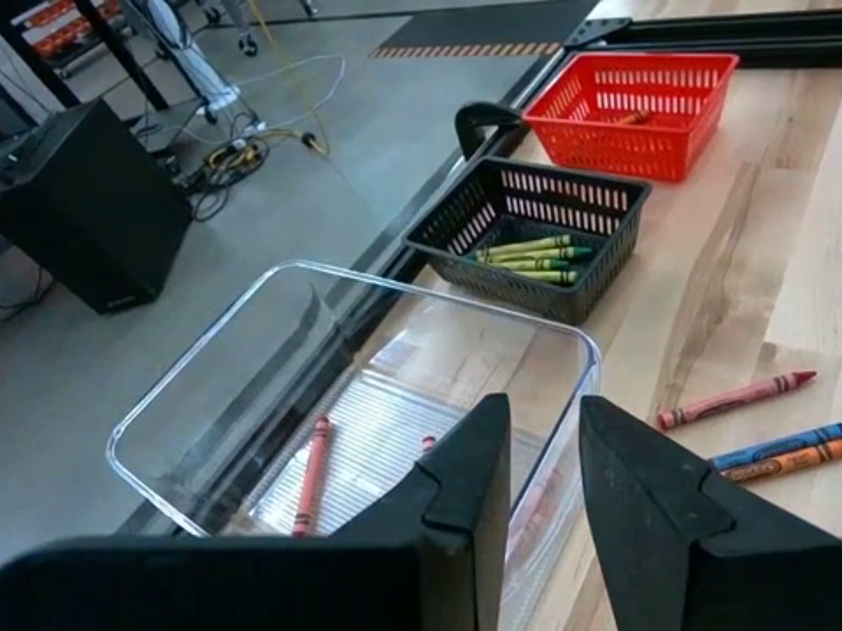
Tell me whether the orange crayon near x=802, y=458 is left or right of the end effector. right
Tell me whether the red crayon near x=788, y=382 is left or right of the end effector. right
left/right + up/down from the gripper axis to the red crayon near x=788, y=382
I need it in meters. right by 0.156 and down by 0.087
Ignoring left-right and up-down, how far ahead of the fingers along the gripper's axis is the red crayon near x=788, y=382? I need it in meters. 0.193
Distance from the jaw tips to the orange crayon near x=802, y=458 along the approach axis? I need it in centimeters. 15.2
